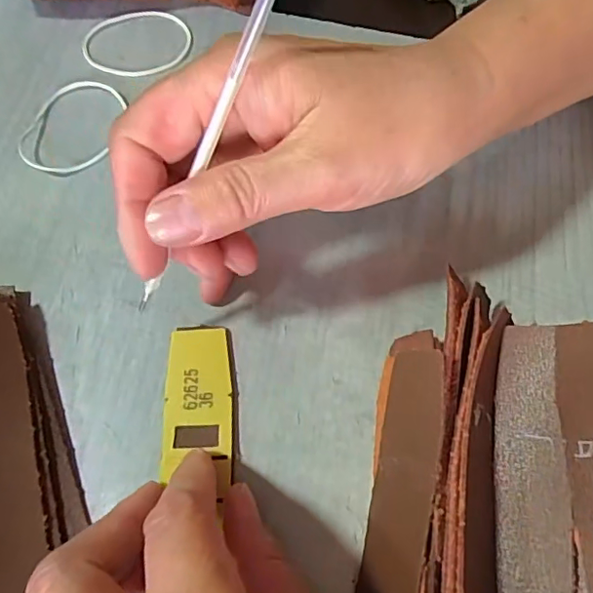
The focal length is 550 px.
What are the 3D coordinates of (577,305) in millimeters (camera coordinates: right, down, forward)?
(121, 4, 237)

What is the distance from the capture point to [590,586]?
17.3 cm

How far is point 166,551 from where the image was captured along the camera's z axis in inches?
5.59

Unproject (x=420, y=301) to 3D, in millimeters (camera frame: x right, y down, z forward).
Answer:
(54, 2, 238)

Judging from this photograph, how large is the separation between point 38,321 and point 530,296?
0.684ft

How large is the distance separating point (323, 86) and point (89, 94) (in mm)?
157

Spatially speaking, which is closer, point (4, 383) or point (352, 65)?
point (352, 65)

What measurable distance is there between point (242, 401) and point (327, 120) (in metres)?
0.111

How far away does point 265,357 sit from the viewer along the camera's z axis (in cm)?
22.5

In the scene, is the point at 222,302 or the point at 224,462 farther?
the point at 222,302

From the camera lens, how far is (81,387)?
217mm

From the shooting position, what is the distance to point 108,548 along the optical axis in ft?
0.513

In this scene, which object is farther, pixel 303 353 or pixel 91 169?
pixel 91 169

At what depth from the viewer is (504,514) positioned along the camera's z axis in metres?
0.195

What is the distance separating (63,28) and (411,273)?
22.2 cm

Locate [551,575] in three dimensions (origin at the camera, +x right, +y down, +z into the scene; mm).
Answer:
(83, 91, 180)

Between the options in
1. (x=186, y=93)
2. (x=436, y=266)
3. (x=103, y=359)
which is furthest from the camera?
(x=436, y=266)

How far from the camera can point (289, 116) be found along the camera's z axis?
17.0cm

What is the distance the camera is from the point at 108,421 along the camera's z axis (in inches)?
8.36

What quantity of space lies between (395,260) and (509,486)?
102 mm

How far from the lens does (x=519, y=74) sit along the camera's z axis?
0.638ft

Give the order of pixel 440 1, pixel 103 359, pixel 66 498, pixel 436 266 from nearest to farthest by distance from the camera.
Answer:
pixel 66 498 < pixel 103 359 < pixel 436 266 < pixel 440 1

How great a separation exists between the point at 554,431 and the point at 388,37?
22.1 centimetres
